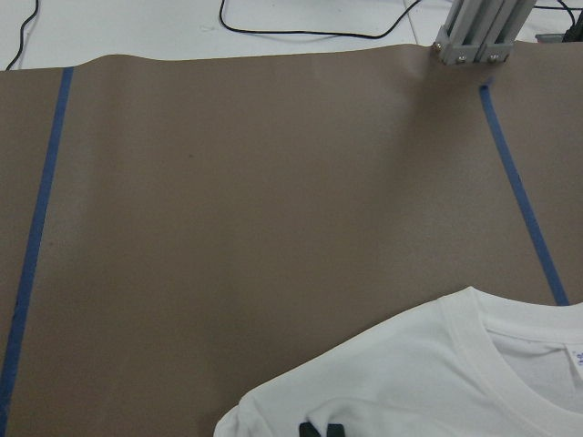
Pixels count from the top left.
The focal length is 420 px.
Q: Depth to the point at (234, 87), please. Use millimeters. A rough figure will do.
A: 408 mm
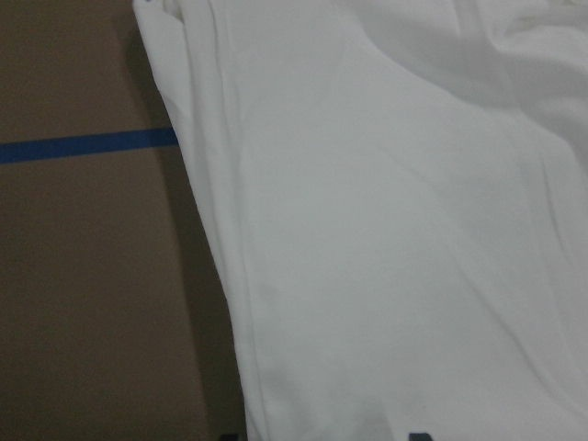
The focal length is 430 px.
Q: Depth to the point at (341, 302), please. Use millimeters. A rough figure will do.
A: 190 mm
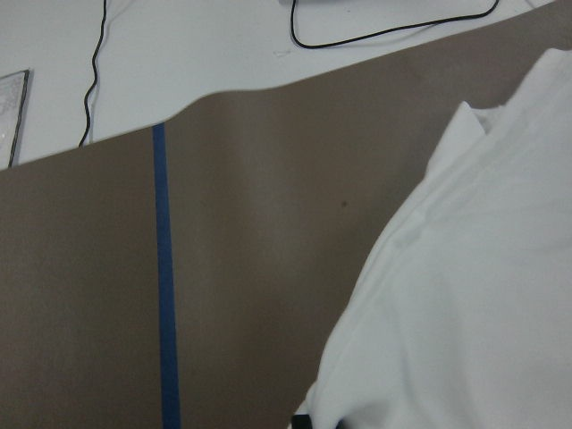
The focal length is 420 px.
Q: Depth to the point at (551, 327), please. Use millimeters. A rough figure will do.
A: 209 mm
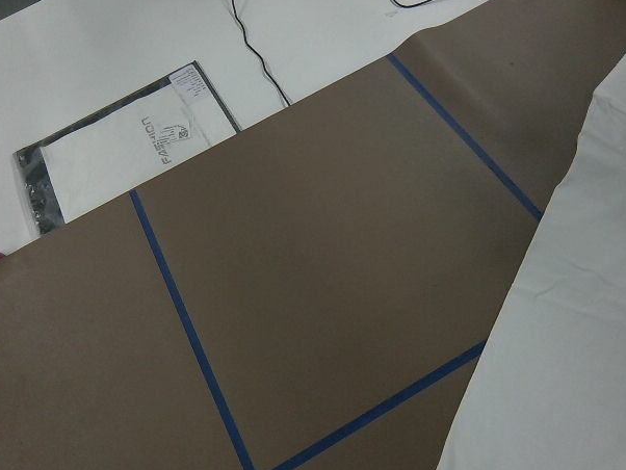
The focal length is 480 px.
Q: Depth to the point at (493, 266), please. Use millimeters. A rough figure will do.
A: 519 mm
